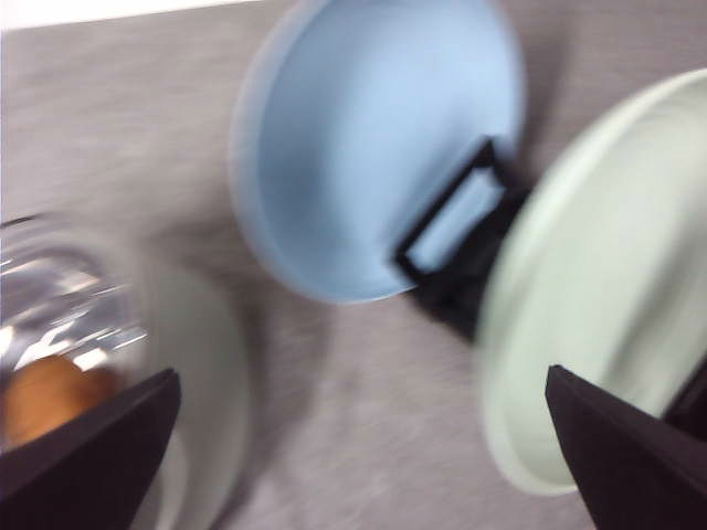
[request] Figure out the depth difference between the blue plate at (376, 145) and the closer point at (682, 176)
[inches] Round it. Number only.
[reply] 3
[request] Is the point at (430, 213) in excess of 20 in from the lens?
[reply] No
[request] Estimate the distance from the camera to the point at (137, 352). [inches] Round it. Number only.
[reply] 11
[request] ok so the point at (465, 504) and the point at (292, 435), which one is further away from the camera in this shot
[reply] point at (292, 435)
[request] How far into the scene is the point at (429, 325), counting from the camera (inches)? Round it. Number only.
[reply] 14
